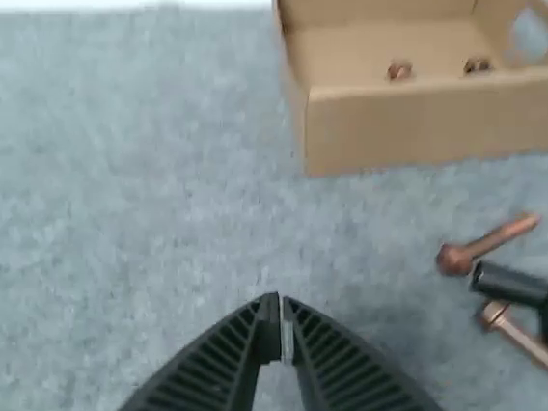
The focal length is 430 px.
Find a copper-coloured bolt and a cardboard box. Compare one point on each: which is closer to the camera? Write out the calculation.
Copper-coloured bolt: pixel (399, 69), depth ~ 33.2 cm
Cardboard box: pixel (361, 120), depth ~ 25.7 cm
Comparison: 25.7 < 33.2
Closer to the camera: cardboard box
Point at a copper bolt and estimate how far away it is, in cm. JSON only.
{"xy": [494, 318], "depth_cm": 22.0}
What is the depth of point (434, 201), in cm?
28.1
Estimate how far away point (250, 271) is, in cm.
24.8
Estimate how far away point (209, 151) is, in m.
0.303
